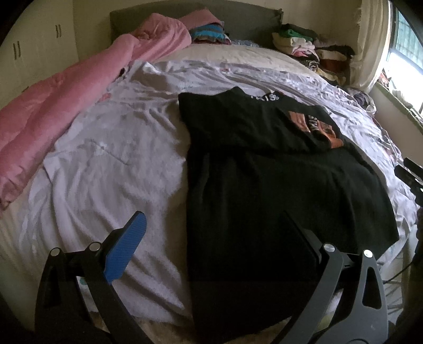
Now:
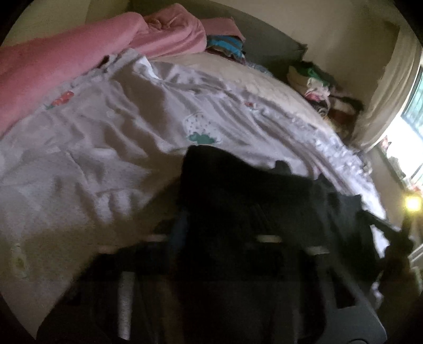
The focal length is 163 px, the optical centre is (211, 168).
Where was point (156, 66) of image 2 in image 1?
[157, 65]
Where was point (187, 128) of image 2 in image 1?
[180, 87]
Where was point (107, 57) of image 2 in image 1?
[123, 69]
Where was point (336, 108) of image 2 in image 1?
[325, 58]
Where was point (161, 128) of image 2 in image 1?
[167, 90]
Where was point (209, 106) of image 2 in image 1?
[192, 75]
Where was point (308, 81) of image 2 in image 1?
[291, 41]
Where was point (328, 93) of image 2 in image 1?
[313, 46]
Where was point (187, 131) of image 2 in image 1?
[180, 88]
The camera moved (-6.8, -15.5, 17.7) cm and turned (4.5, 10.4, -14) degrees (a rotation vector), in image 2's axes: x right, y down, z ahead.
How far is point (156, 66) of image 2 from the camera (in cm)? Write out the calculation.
Match in image 1: (157, 65)
Lens distortion: too large to triangulate
Estimated depth ~ 39.0 cm
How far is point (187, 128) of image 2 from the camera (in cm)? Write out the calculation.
Match in image 1: (180, 87)
Lens distortion: too large to triangulate
Estimated depth ~ 21.1 cm
